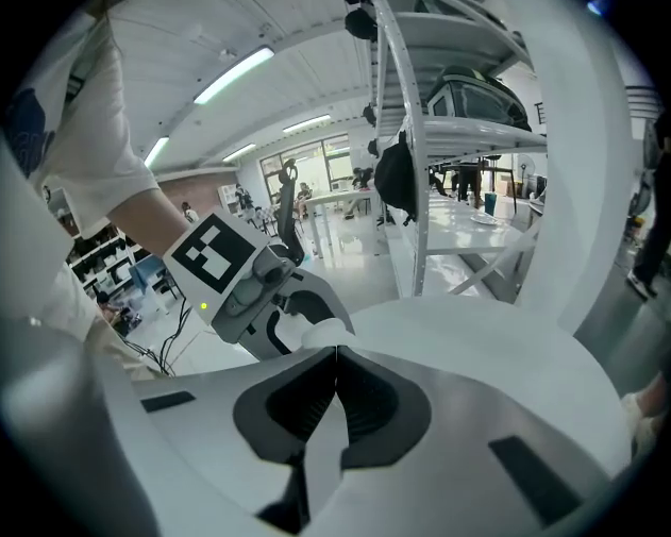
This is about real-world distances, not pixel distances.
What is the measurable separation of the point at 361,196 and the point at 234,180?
211.88 inches

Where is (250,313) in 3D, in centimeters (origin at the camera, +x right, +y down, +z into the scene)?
(-7.7, 4.1, 13.3)

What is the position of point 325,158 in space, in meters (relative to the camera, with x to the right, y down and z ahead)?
(-0.287, -3.255, 4.206)

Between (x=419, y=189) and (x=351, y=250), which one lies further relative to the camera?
(x=351, y=250)

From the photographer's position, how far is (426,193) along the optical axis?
0.39 metres

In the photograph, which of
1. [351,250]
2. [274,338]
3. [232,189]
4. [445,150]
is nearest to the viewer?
[274,338]

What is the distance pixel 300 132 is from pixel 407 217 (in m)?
5.24

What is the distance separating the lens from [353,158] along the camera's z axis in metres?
4.03

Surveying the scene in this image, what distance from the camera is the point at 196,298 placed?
0.331ft

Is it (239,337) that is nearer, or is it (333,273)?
(239,337)

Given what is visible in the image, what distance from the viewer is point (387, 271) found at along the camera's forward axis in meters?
1.68

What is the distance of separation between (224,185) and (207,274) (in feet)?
20.51

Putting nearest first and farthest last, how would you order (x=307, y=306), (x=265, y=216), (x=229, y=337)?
1. (x=229, y=337)
2. (x=307, y=306)
3. (x=265, y=216)

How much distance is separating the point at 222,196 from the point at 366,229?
4.68 metres

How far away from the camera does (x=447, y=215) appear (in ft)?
2.62

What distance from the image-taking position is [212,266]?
11.2 centimetres

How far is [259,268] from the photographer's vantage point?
0.441 ft

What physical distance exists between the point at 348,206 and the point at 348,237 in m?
1.76

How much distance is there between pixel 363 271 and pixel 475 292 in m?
1.11

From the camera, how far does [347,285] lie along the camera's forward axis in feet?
5.23

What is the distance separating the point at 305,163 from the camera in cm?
433.9

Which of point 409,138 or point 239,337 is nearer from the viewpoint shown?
point 239,337

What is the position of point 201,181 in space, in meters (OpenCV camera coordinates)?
(-4.125, -2.679, 3.709)
